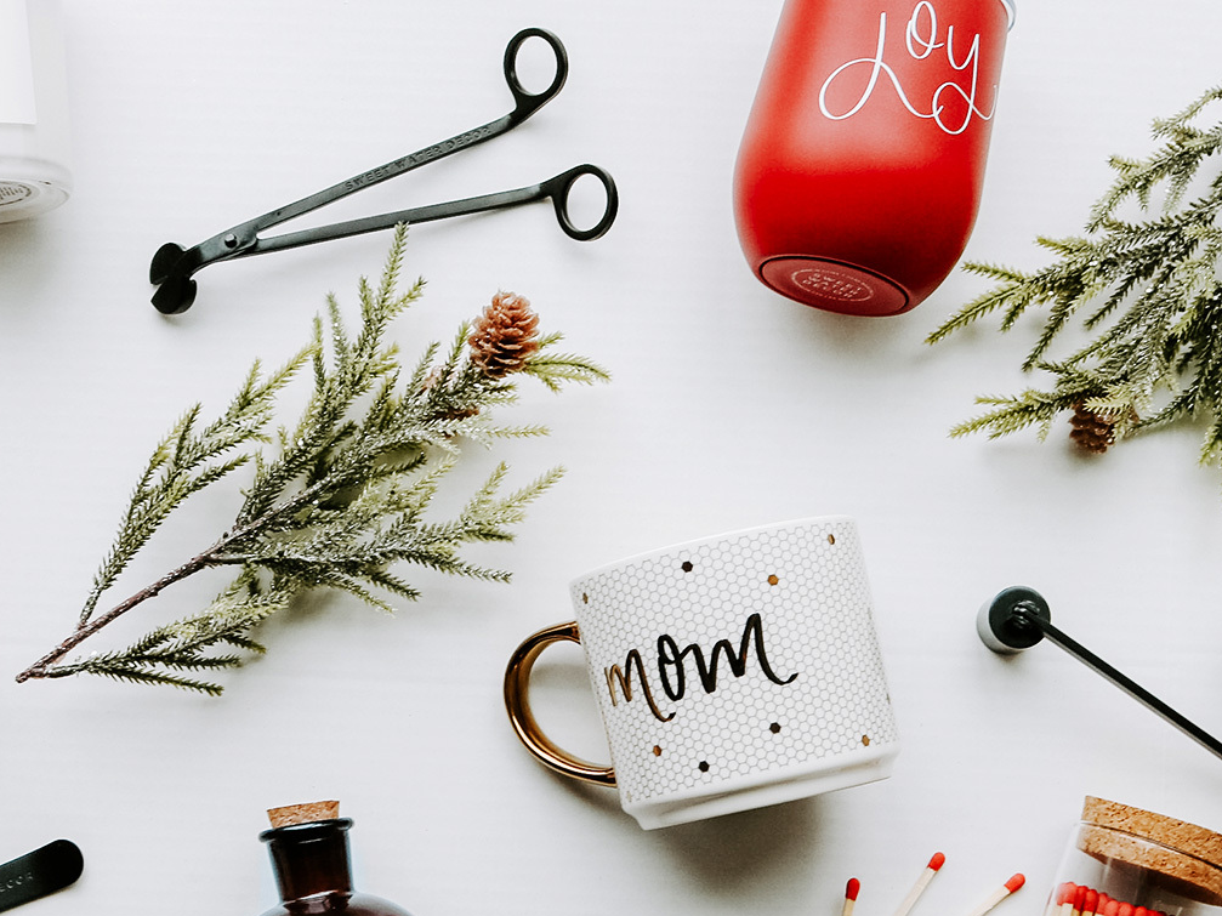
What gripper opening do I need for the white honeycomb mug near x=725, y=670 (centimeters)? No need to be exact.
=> Around 12 cm across.
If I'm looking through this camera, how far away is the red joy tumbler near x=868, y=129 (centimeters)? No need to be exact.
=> About 63 cm.
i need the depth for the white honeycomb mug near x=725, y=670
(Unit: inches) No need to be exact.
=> 24 in, roughly.
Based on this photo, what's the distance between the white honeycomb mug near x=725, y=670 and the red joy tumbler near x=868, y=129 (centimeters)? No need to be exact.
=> I'd say 19 cm.
